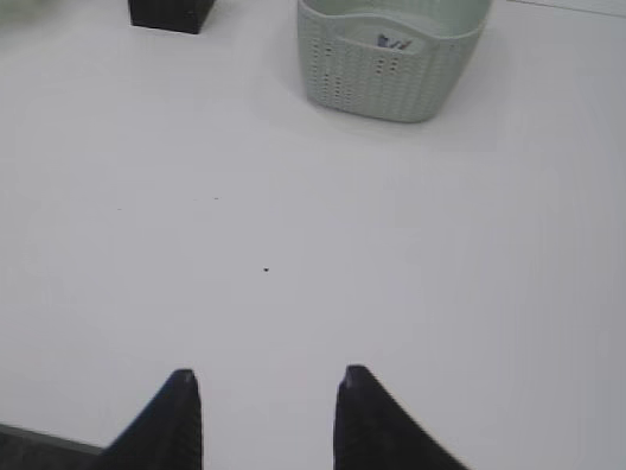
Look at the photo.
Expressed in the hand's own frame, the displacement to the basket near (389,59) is 103mm to the right, 28mm up and 374mm forward.
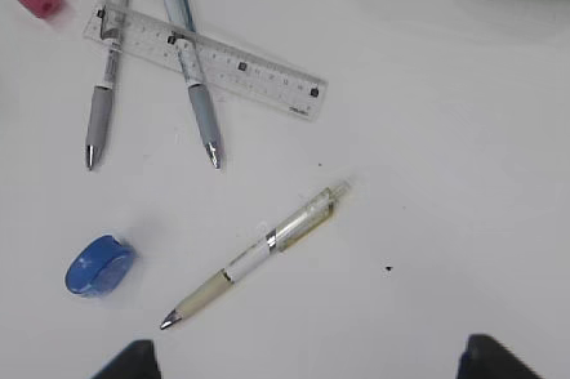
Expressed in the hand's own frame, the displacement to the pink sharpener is 165mm to the left, 32mm up and 347mm forward.
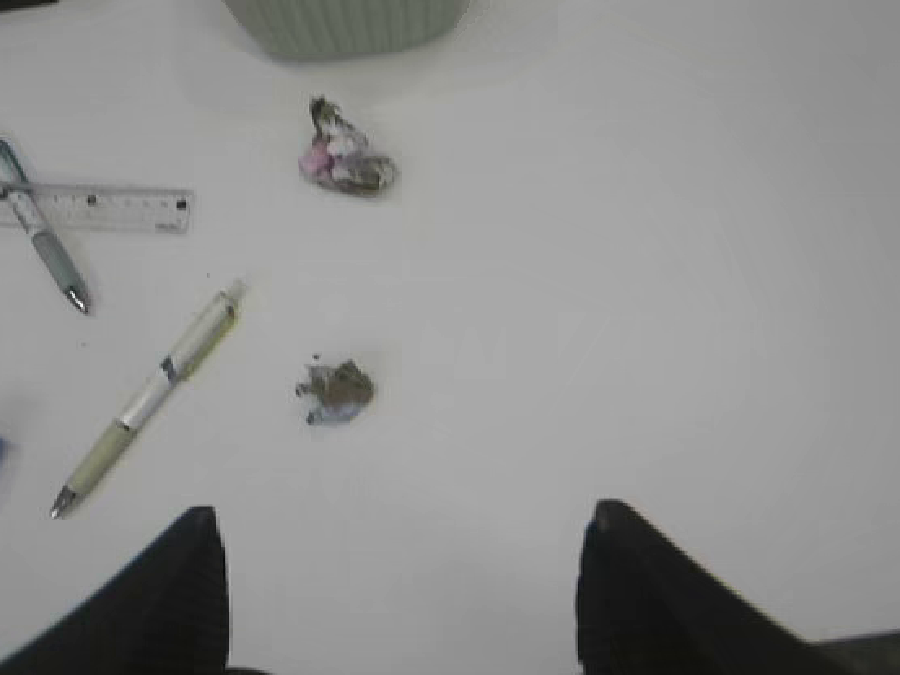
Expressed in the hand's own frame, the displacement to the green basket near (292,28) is 50mm to the left, 56mm up and 377mm forward.
